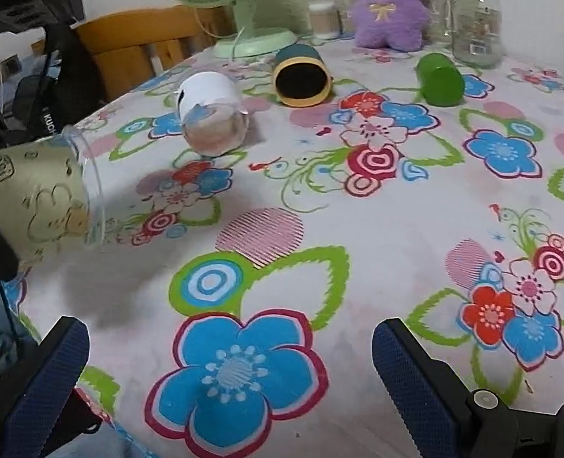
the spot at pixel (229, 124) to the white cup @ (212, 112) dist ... 2.2 cm
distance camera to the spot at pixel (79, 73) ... 94.3 cm
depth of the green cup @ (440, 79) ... 34.9 cm
